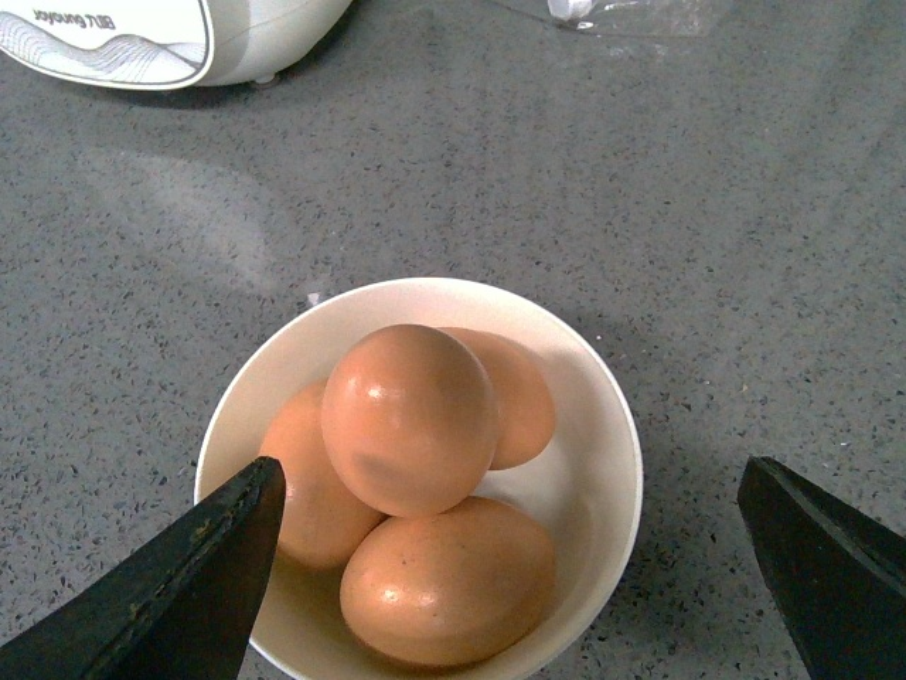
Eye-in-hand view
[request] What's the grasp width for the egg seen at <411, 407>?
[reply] 4.0 cm.
